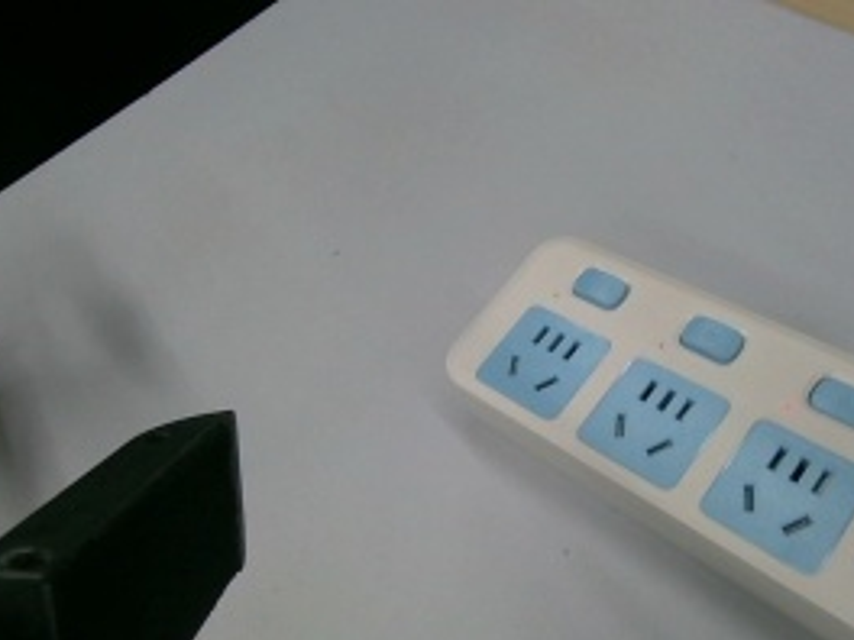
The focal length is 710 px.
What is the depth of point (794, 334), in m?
0.211
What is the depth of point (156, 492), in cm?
7.4
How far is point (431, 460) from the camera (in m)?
0.257
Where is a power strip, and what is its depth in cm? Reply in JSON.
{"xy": [716, 418], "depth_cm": 20.4}
